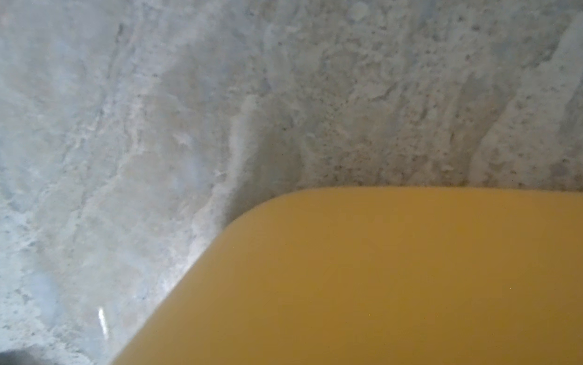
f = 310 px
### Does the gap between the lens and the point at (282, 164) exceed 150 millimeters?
No.

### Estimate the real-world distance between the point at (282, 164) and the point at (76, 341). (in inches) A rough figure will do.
Approx. 4 inches.

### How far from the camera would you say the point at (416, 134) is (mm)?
Approx. 76 millimeters.

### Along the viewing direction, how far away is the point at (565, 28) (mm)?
Approx. 62 millimeters.

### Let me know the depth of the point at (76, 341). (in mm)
Approx. 119 millimeters.

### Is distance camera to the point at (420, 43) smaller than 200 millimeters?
Yes.

